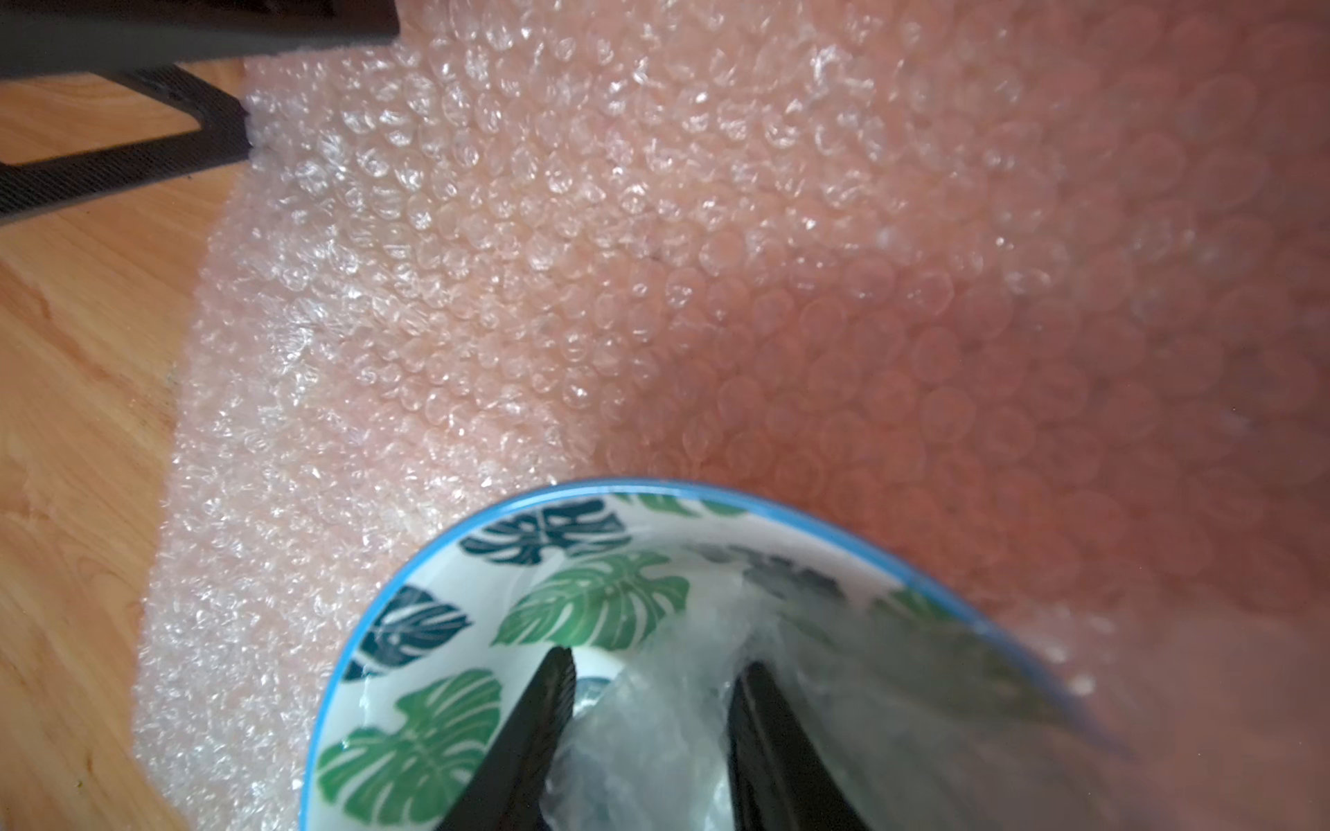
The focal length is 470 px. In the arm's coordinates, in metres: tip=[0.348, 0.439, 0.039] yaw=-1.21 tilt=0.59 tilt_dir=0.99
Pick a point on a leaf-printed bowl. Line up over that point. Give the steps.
Leaf-printed bowl: at (409, 731)
Spot straight below the gripper: (682, 634)
Error right in the image ≈ -0.050 m
Error up in the image ≈ -0.013 m
Image right, in the arm's axes = (cos(yaw), sin(yaw)) = (cos(-1.21), sin(-1.21)) = (0.353, -0.936)
Image up, in the arm's axes = (-sin(yaw), cos(yaw)) = (0.936, 0.353)
Move = error right * image right + error up * image up = -0.050 * (0.353, -0.936) + (-0.013) * (0.936, 0.353) = (-0.030, 0.042) m
Target = tip + move = (0.348, 0.439) + (-0.030, 0.042) = (0.318, 0.481) m
Length of the move = sqrt((-0.030)^2 + 0.042^2) = 0.052 m
Lined up to begin with (within 0.02 m)? 0.052 >= 0.02, so no
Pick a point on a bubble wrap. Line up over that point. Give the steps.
Bubble wrap: at (893, 264)
Spot straight below the gripper: (682, 634)
Error right in the image ≈ 0.045 m
Error up in the image ≈ 0.078 m
Image right, in the arm's axes = (cos(yaw), sin(yaw)) = (cos(-1.21), sin(-1.21)) = (0.353, -0.936)
Image up, in the arm's axes = (-sin(yaw), cos(yaw)) = (0.936, 0.353)
Move = error right * image right + error up * image up = 0.045 * (0.353, -0.936) + 0.078 * (0.936, 0.353) = (0.089, -0.015) m
Target = tip + move = (0.348, 0.439) + (0.089, -0.015) = (0.437, 0.424) m
Length of the move = sqrt(0.089^2 + (-0.015)^2) = 0.090 m
Lined up to begin with (within 0.02 m)? 0.090 >= 0.02, so no
